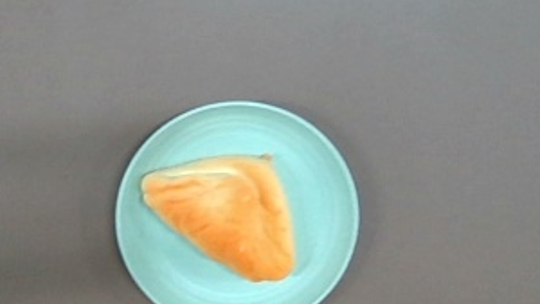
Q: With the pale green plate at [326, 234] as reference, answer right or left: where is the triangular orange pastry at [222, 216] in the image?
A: left
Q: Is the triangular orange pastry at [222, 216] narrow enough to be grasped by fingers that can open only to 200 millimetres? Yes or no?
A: yes
